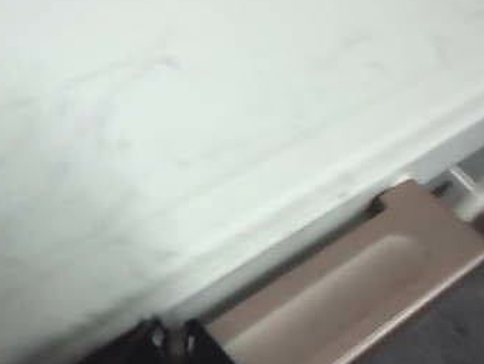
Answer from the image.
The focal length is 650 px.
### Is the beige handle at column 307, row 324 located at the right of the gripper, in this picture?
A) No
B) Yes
B

